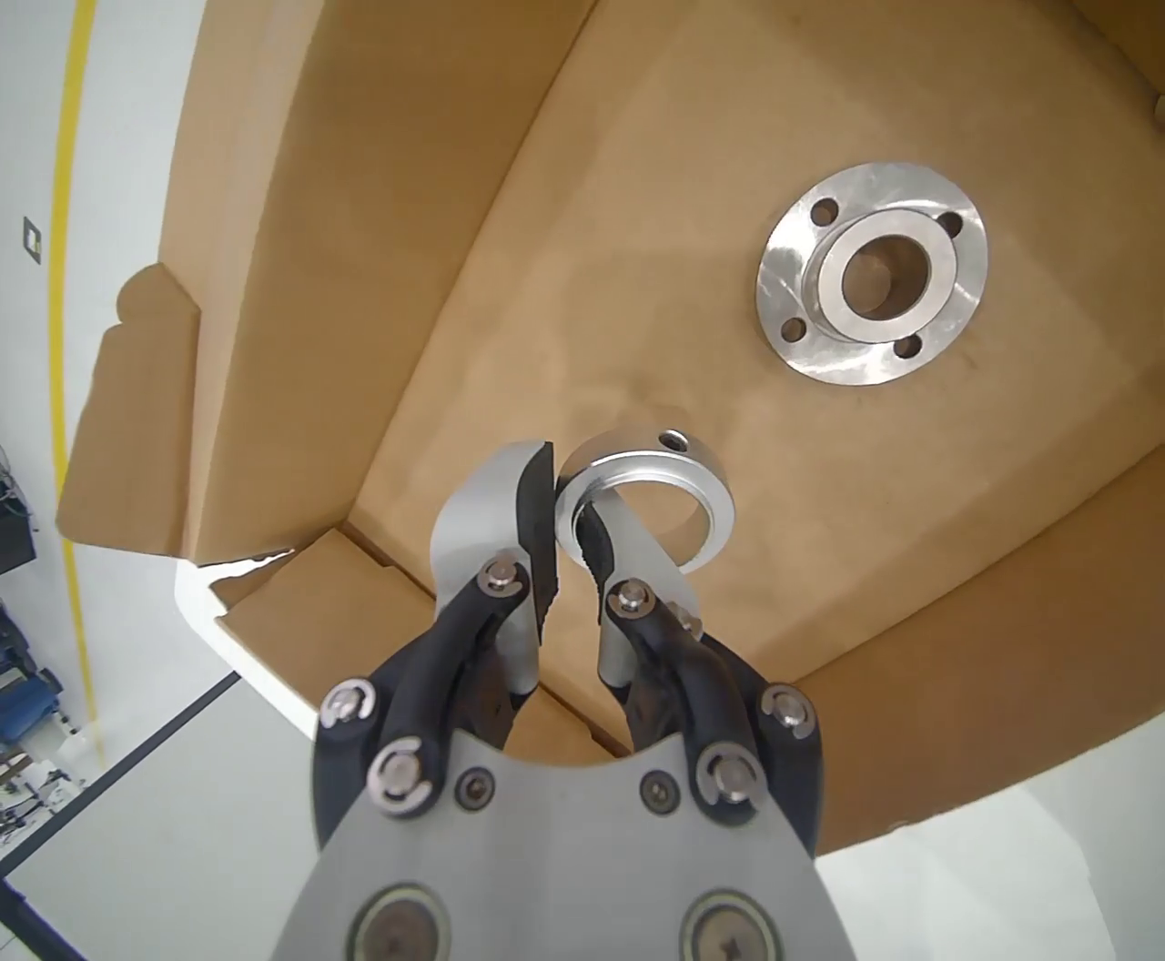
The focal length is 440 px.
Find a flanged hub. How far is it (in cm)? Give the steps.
Position in the image: (792, 301)
Edge pixels: (757, 274), (987, 274)
Size in pixels = 987 - 757 = 230 px
Physical size ≈ 5.7 cm
Distance = focal length · physical size / size in pixels = 440 · 5.7 / 230 = 10.9 cm
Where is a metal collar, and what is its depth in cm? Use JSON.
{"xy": [637, 452], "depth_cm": 10.4}
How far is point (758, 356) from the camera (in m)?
0.134
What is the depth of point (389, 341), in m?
0.158
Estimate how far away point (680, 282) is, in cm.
13.4
